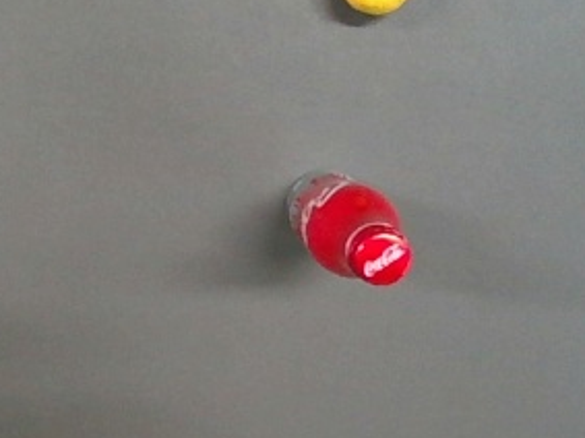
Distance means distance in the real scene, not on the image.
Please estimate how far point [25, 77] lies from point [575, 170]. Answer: 0.379 metres.
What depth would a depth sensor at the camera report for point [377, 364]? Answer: 0.586 metres.
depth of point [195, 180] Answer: 0.549 metres.
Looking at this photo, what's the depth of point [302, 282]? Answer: 0.570 metres.
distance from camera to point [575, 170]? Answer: 0.583 metres.
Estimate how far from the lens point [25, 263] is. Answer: 0.541 metres.
